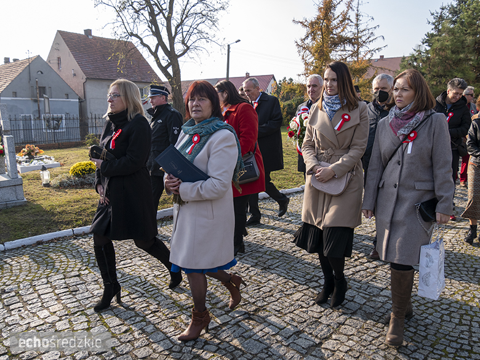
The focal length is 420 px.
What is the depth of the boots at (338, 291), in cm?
314.0
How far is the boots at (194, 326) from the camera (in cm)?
265.5
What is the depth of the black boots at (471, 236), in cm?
448.6
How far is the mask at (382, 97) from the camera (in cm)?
348.1
